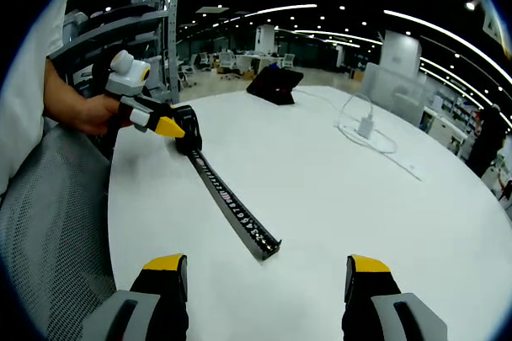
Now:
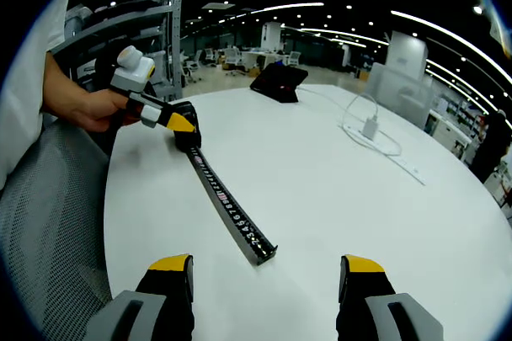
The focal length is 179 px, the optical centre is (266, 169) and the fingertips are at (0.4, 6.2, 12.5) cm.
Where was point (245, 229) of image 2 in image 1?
[249, 226]
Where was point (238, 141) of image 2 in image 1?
[238, 143]
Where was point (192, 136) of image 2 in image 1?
[192, 139]
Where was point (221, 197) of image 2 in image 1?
[225, 196]
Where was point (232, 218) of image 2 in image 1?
[236, 216]
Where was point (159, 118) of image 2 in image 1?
[148, 122]
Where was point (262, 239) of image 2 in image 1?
[266, 235]
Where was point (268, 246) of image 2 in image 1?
[272, 241]
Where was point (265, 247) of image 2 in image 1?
[269, 243]
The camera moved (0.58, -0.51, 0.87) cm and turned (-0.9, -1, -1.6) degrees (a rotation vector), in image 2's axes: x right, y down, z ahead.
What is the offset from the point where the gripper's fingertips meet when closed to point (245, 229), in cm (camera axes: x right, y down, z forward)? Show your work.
In image 1: (249, 226)
Lens distortion: small
Without the rotation = (249, 226) rotated by (0.9, 1, 1.6) degrees = (251, 222)
Disparity in y = 222 − 229 = -7 px, too small to triangulate
Depth by eye ≈ 19.4 cm
Right of the camera ≈ -2.4 cm
Down from the camera ≈ 6.8 cm
From the fingertips = (right, down, depth) − fingertips = (-2.4, 6.8, 19.4) − (0.4, 6.2, 12.5) = (-2.8, 0.6, 6.9) cm
Between the fingers? no
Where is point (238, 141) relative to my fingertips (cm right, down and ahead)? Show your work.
In image 1: (238, 143)
Lens distortion: small
Without the rotation = (238, 143) rotated by (0.9, 1, 1.6) degrees = (242, 139)
Disparity in x = 242 − 238 = 4 px, too small to triangulate
Depth by eye ≈ 35.7 cm
Right of the camera = (x − centre x) × depth ÷ focal length = (238 − 266) × 35.7 ÷ 179 = -5.6 cm
Down from the camera = (y − centre y) × depth ÷ focal length = (141 − 169) × 35.7 ÷ 179 = -5.6 cm
From the fingertips = (right, down, depth) − fingertips = (-5.6, -5.6, 35.7) − (0.4, 6.2, 12.5) = (-6.0, -11.8, 23.2) cm
Between the fingers? no
